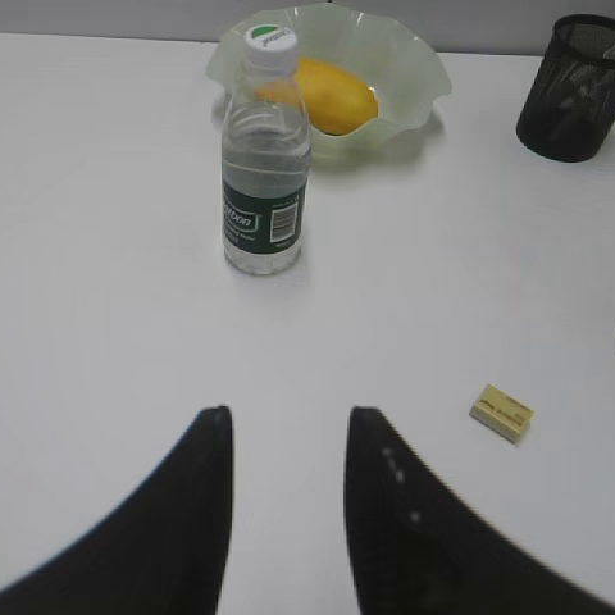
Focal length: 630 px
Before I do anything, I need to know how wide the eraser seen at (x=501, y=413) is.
2 cm
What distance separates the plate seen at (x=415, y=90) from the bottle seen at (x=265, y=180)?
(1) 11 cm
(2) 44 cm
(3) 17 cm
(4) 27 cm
4
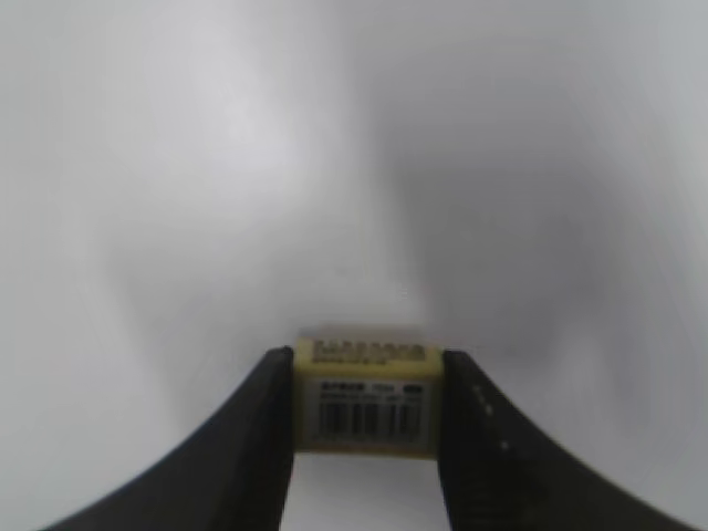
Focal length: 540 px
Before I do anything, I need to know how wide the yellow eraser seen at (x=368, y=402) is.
3 cm
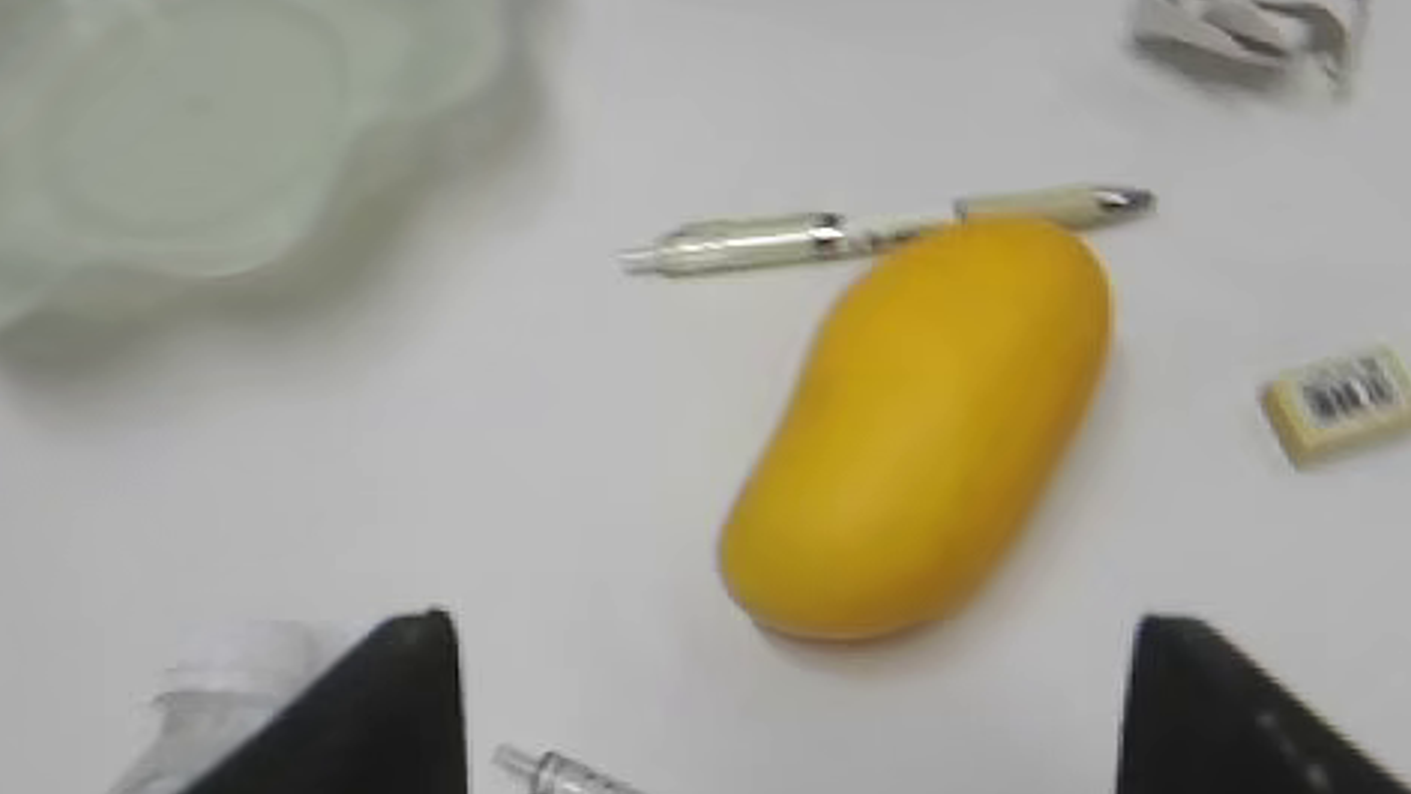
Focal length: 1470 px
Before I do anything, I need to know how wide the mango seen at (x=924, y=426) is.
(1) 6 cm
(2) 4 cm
1
